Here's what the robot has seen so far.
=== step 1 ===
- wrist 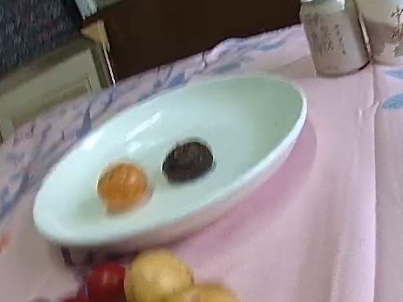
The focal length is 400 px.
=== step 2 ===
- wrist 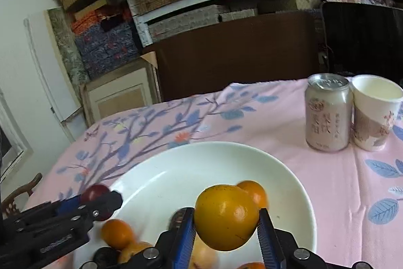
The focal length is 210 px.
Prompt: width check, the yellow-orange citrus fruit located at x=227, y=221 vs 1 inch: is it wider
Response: yes

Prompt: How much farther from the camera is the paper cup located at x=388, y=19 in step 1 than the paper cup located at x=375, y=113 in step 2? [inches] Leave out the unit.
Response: 6.3

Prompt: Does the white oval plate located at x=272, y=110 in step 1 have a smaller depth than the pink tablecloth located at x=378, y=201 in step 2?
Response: no

